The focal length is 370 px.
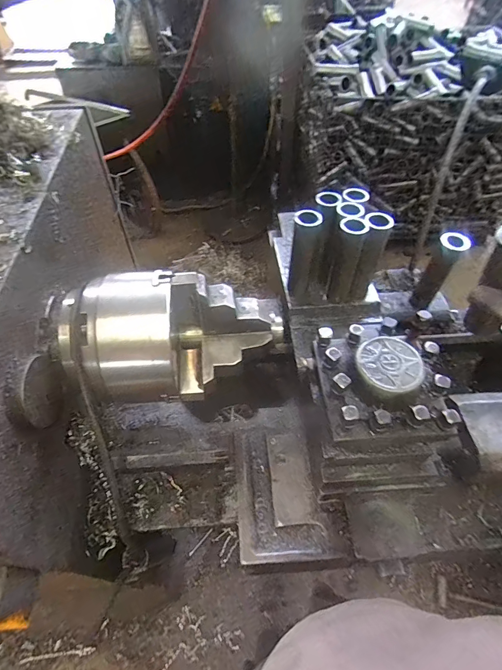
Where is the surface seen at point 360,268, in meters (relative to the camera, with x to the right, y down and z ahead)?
(0.203, -0.122, 0.690)

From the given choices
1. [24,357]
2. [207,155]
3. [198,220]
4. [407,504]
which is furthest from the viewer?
[198,220]

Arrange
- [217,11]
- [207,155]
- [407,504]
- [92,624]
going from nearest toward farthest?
[407,504] → [92,624] → [217,11] → [207,155]

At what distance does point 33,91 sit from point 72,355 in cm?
243.4

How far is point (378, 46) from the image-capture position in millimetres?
1701

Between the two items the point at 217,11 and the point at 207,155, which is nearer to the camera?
the point at 217,11

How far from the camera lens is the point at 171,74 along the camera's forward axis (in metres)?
2.053

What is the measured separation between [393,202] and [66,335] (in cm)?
185.2

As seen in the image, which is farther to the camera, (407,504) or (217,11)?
(217,11)

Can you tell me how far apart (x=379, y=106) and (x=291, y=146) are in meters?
0.657

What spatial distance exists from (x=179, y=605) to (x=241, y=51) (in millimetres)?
2338

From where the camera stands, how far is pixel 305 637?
33.5 cm

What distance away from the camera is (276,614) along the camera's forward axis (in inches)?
45.98

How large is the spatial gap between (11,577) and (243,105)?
2145mm

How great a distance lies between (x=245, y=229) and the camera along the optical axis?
2.268 metres

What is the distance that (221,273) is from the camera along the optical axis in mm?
1563

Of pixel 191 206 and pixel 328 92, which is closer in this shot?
pixel 328 92

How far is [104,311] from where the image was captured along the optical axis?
1.625 feet

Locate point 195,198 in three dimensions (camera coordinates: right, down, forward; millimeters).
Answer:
(-370, -898, 2439)

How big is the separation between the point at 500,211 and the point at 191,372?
85.24 inches

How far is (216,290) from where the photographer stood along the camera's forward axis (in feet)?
1.835

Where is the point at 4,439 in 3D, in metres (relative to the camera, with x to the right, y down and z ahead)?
(-0.287, 0.121, 0.419)

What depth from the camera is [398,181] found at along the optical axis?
71.54 inches
